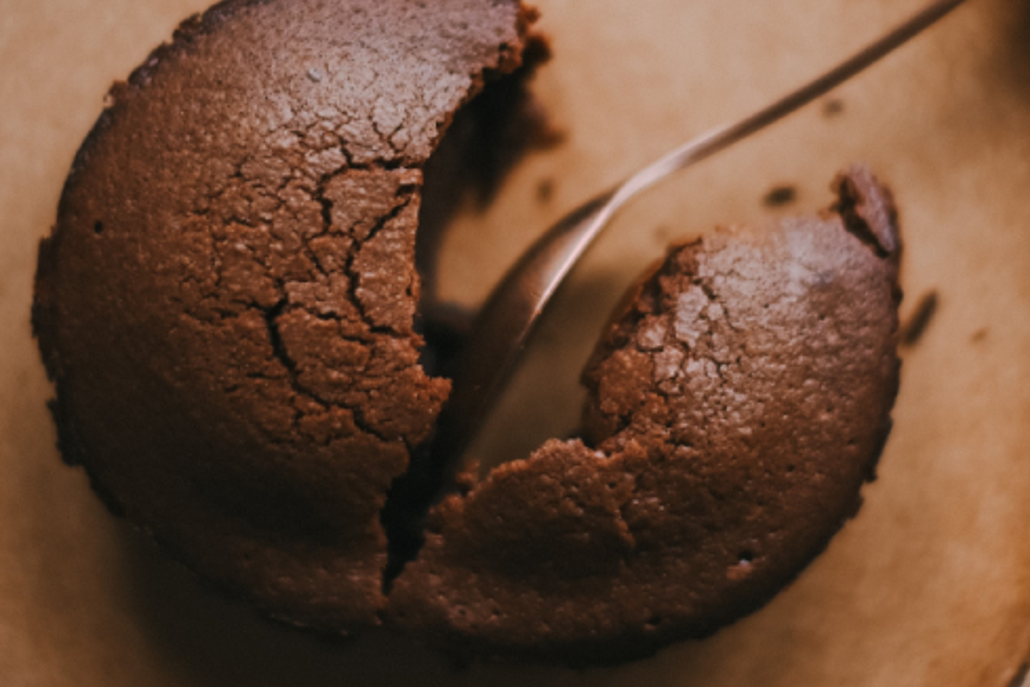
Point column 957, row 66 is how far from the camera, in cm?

16.2 cm.

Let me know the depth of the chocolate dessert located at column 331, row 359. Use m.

0.139 m.

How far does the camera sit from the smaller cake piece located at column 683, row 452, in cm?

14.2 cm.

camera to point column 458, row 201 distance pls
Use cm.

16.4 cm.

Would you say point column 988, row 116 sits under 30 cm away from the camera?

Yes.

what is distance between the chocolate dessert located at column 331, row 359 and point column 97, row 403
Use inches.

1.0 in.

